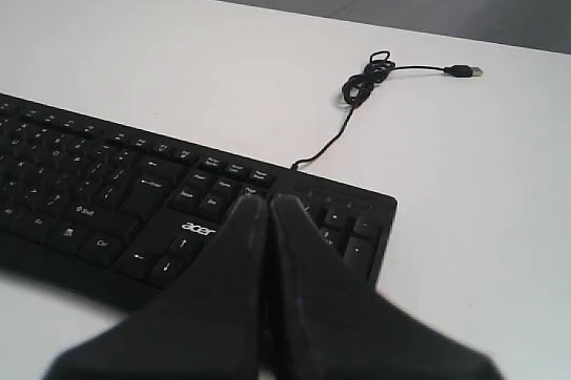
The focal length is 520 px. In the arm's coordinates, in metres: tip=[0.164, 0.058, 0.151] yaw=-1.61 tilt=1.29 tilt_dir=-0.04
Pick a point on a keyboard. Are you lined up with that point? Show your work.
Keyboard: pixel (99, 209)
Spot straight below the gripper: below the image
Offset right in the image ≈ -0.103 m
Offset up in the image ≈ 0.163 m
Image right, in the arm's axes = (cos(yaw), sin(yaw)) = (cos(-1.61), sin(-1.61)) = (-0.039, -0.999)
Image up, in the arm's axes = (-sin(yaw), cos(yaw)) = (0.999, -0.039)
Move = offset right · image right + offset up · image up = -0.103 · (-0.039, -0.999) + 0.163 · (0.999, -0.039) = (0.167, 0.097) m
Target = tip + move = (0.164, 0.058) + (0.167, 0.097) = (0.331, 0.155) m
Distance to move = √(0.167² + 0.097²) = 0.193 m
Lined up (within 0.02 m)? 0.193 ≥ 0.02, so no
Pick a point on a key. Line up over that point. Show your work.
Key: pixel (359, 254)
Spot straight below the gripper: below the image
Offset right in the image ≈ 0.062 m
Offset up in the image ≈ 0.125 m
Image right, in the arm's axes = (cos(yaw), sin(yaw)) = (cos(-1.61), sin(-1.61)) = (-0.039, -0.999)
Image up, in the arm's axes = (-sin(yaw), cos(yaw)) = (0.999, -0.039)
Move = offset right · image right + offset up · image up = 0.062 · (-0.039, -0.999) + 0.125 · (0.999, -0.039) = (0.122, -0.067) m
Target = tip + move = (0.164, 0.058) + (0.122, -0.067) = (0.286, -0.009) m
Distance to move = √(0.122² + (-0.067)²) = 0.139 m
Lined up before moving (within 0.02 m)? 0.139 ≥ 0.02, so no
